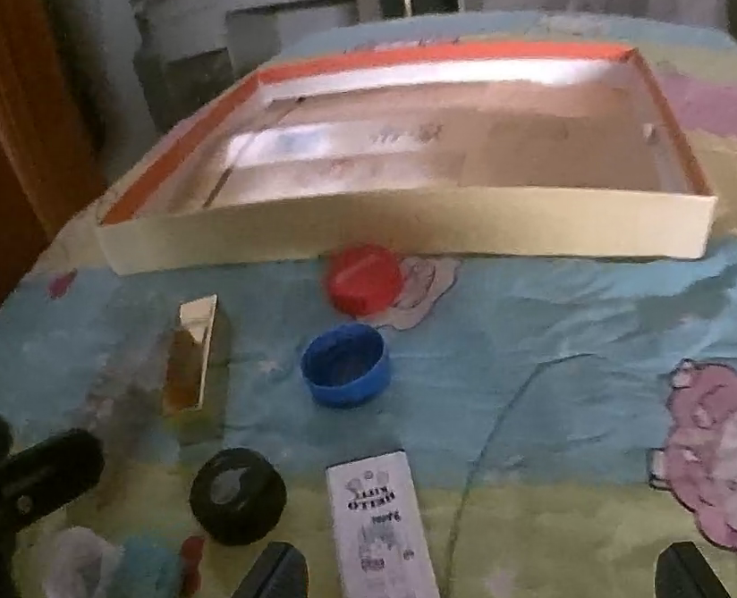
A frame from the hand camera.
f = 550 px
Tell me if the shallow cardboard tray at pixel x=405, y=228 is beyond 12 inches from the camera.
no

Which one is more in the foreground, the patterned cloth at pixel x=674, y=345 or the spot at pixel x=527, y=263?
the patterned cloth at pixel x=674, y=345

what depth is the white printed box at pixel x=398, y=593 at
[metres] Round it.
~0.12 metres

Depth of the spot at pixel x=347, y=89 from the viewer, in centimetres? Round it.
~43 centimetres

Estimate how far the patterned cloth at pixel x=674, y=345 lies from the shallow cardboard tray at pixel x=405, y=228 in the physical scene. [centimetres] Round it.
~12 centimetres

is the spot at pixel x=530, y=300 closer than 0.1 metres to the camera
no

